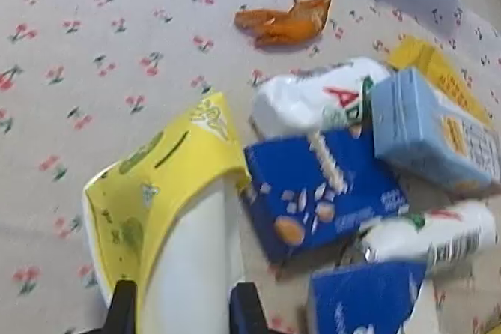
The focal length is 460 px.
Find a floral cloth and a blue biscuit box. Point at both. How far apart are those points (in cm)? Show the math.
Floral cloth: at (51, 27), depth ≈ 26.4 cm
Blue biscuit box: at (317, 186), depth ≈ 23.1 cm
Gap in the image plane ≈ 17.9 cm
Depth gap = 26.4 - 23.1 = 3.3 cm
Straight-line distance = √(gap in the image plane² + depth gap²) = √(17.9² + 3.3²) = 18.2 cm
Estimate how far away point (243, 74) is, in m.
0.287
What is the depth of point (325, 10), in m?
0.310
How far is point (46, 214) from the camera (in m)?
0.212
